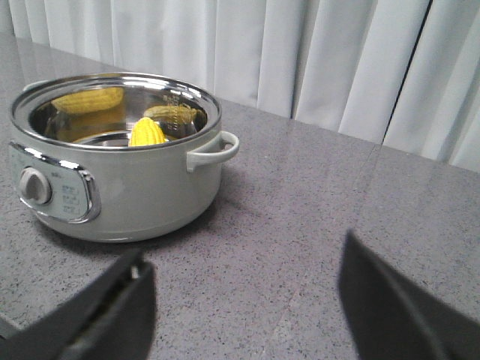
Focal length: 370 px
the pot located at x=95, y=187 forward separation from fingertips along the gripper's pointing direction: 9.2in
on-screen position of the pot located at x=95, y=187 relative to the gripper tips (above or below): above
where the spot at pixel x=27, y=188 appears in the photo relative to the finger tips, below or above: above
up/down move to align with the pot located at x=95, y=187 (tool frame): down by 2.8in
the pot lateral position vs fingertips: left by 5.6in
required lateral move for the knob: left
